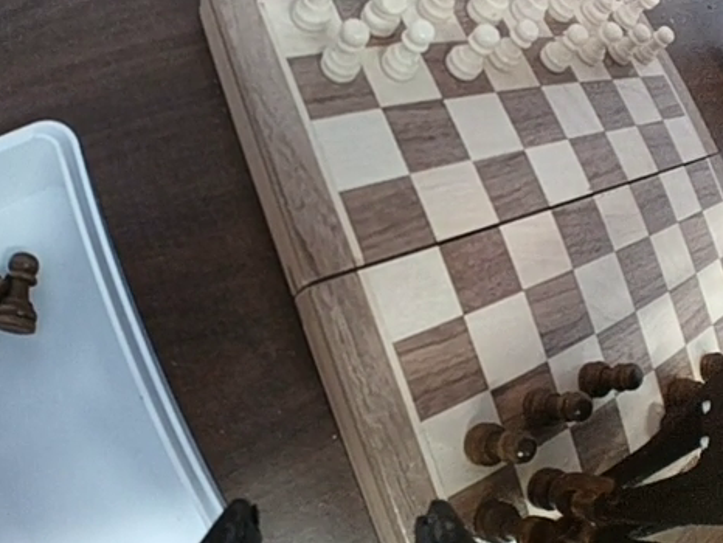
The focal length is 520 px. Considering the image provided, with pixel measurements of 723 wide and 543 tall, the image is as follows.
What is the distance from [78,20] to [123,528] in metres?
0.211

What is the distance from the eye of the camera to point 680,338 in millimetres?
231

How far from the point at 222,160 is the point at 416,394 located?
117mm

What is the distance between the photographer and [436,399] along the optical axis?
0.179m

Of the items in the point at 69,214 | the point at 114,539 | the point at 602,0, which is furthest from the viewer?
the point at 602,0

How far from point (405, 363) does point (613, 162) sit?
155 millimetres

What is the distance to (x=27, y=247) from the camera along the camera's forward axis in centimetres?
16.4

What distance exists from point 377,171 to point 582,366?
0.117 m

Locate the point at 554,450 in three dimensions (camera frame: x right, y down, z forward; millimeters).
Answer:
(77, 71, 191)

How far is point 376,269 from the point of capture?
0.183m

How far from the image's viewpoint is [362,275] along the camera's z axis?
18.0 cm

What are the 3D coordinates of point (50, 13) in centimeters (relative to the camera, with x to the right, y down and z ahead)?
(-14.1, -11.8, 18.9)

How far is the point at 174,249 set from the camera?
18.6 centimetres

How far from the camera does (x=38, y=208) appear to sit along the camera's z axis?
168 mm

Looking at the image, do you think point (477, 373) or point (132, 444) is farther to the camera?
point (477, 373)

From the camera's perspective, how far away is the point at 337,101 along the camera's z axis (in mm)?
195

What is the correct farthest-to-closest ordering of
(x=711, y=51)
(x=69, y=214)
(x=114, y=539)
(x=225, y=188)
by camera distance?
(x=711, y=51)
(x=225, y=188)
(x=69, y=214)
(x=114, y=539)

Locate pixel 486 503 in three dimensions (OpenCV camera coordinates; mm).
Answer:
(46, 85, 175)

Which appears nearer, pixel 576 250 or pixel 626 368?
pixel 626 368

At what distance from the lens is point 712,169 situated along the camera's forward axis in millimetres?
276

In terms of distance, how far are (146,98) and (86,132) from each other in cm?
2.9

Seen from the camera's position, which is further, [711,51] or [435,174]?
[711,51]

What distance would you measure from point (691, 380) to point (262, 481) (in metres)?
0.198
